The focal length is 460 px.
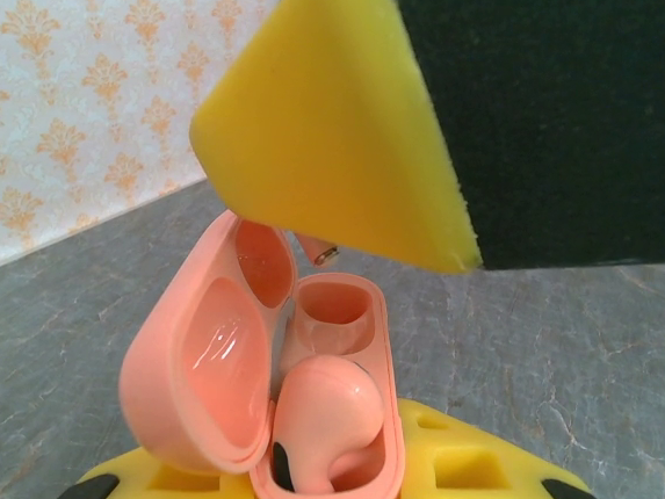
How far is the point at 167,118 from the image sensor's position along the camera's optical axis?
0.651 m

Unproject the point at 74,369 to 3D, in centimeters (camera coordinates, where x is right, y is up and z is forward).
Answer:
(-21.7, -10.1, 37.4)

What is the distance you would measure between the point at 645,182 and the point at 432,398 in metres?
0.365

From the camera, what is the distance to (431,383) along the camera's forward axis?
0.395 m

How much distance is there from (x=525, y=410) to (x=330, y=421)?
1.228 feet

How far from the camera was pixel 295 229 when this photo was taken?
0.060 metres

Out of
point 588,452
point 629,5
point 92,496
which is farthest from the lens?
point 588,452

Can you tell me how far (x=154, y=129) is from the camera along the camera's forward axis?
2.093ft

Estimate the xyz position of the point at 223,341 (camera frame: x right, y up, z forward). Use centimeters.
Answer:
(-1.6, -1.3, 6.5)

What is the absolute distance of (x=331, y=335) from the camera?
0.283 ft

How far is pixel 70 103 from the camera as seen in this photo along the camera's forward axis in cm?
52.8

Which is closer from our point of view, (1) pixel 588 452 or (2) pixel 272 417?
(2) pixel 272 417

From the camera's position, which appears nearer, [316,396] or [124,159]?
[316,396]

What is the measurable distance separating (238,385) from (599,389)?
43.5 cm

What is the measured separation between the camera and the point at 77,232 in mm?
566

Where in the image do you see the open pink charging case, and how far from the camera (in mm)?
[205, 384], 58 mm

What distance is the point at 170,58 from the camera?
0.620m

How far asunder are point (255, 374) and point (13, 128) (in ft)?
1.825
